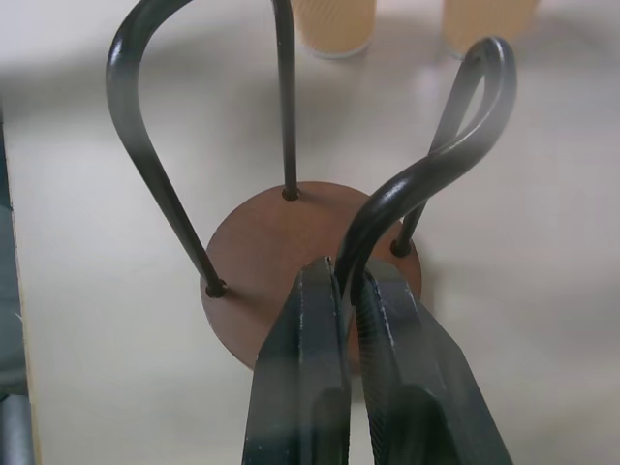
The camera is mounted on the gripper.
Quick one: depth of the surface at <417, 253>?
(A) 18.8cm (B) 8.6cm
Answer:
(A) 18.8cm
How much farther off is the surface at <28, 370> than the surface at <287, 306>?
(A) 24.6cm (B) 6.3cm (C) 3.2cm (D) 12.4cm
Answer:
(D) 12.4cm
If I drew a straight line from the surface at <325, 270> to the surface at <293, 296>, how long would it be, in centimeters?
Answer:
1.0cm
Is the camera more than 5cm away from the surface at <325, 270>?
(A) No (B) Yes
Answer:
(B) Yes
